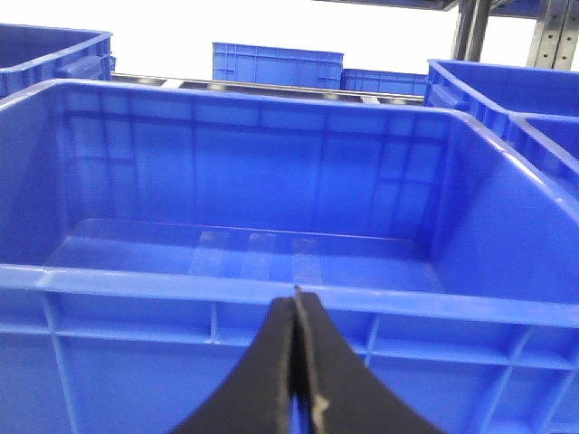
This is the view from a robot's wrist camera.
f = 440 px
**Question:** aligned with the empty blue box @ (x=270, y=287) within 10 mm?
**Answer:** no

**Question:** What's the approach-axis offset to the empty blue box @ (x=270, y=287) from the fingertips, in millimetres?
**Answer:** approx. 61 mm

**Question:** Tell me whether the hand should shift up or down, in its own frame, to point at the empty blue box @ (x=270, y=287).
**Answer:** down

